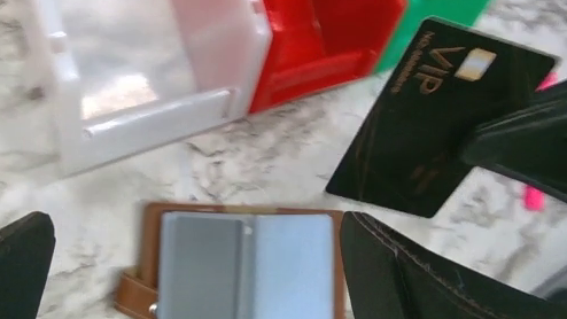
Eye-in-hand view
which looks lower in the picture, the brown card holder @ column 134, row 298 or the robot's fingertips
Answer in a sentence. In the picture, the brown card holder @ column 134, row 298 appears lower than the robot's fingertips.
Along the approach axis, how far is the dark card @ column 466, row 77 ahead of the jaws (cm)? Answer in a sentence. Looking down the gripper's axis, the fingertips are behind the dark card @ column 466, row 77 by 5.4 cm.
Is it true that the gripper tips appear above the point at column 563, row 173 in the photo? No.
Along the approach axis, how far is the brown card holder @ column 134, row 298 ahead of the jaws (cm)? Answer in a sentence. Looking down the gripper's axis, the fingertips are behind the brown card holder @ column 134, row 298 by 4.5 cm.
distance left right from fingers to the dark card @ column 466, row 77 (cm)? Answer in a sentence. The horizontal offset in the image from the tool tip to the dark card @ column 466, row 77 is 9.5 cm to the right.
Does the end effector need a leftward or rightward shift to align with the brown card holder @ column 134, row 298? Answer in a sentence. From the hand's current position, the brown card holder @ column 134, row 298 is to the left.
